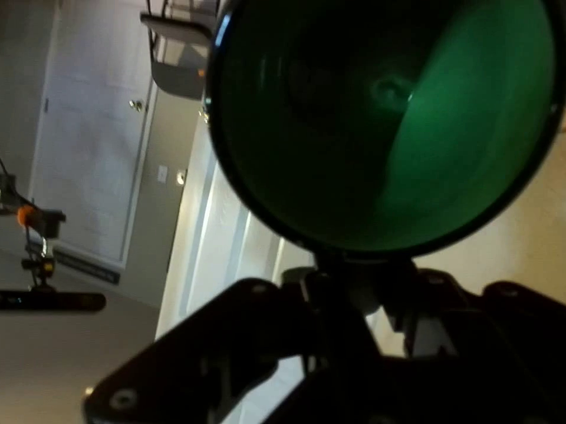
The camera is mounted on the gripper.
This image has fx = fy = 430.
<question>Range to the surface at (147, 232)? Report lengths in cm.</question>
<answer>Its depth is about 355.9 centimeters.</answer>
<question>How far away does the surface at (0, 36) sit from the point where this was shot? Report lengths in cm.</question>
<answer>Close to 362.4 centimeters.</answer>
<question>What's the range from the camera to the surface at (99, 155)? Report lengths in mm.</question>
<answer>About 3590 millimeters from the camera.</answer>
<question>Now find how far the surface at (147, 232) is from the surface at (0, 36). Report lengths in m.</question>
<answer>Estimated: 2.102 meters.</answer>
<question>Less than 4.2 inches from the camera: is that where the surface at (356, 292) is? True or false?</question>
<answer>false</answer>
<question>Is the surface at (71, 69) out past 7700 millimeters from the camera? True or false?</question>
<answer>false</answer>
